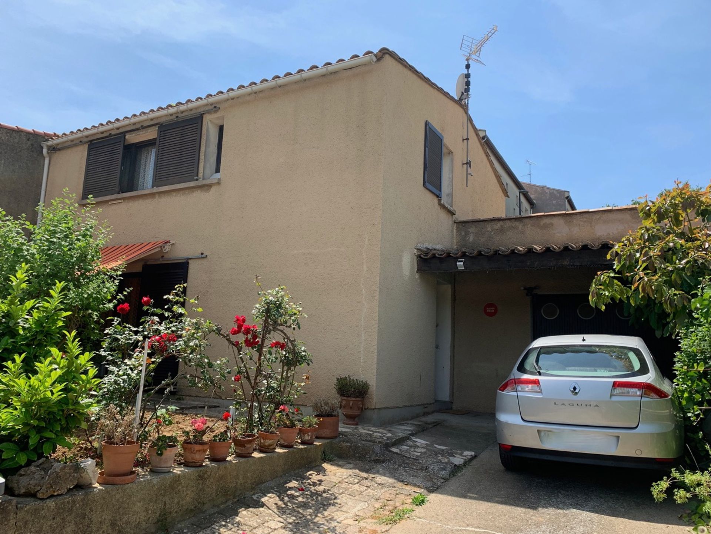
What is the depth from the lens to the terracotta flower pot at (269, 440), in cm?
567.2
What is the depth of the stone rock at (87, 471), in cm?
388.3
